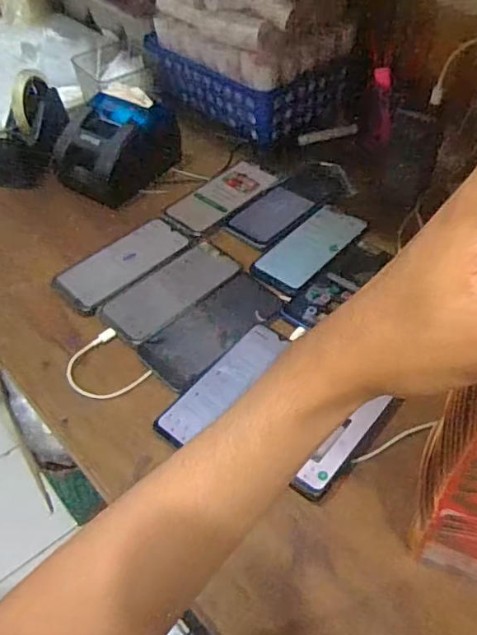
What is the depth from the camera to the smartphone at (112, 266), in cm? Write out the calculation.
Opposite edges: (66, 299), (170, 225)
Actual size parallel to the image plane: about 16.2 cm
Size in pixels = sqrt((170 - 66)^2 + (299 - 225)^2) = 128 px
Focal length: about 530 px
Distance from the camera = focal length * actual size / size in pixels = 530 * 16.2 / 128 = 67.1 cm
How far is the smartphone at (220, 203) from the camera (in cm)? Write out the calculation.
Opposite edges: (177, 226), (263, 170)
Actual size parallel to the image plane: about 14.4 cm
Size in pixels = sqrt((263 - 177)^2 + (226 - 170)^2) = 103 px
Distance from the camera = focal length * actual size / size in pixels = 530 * 14.4 / 103 = 74.1 cm
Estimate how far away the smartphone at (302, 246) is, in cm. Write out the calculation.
Opposite edges: (269, 283), (345, 214)
Actual size parallel to the image plane: about 13.0 cm
Size in pixels = sqrt((345 - 269)^2 + (283 - 214)^2) = 103 px
Distance from the camera = focal length * actual size / size in pixels = 530 * 13.0 / 103 = 66.9 cm
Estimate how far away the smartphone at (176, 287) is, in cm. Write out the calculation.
Opposite edges: (115, 331), (223, 254)
Actual size parallel to the image plane: about 15.9 cm
Size in pixels = sqrt((223 - 115)^2 + (331 - 254)^2) = 133 px
Distance from the camera = focal length * actual size / size in pixels = 530 * 15.9 / 133 = 63.4 cm
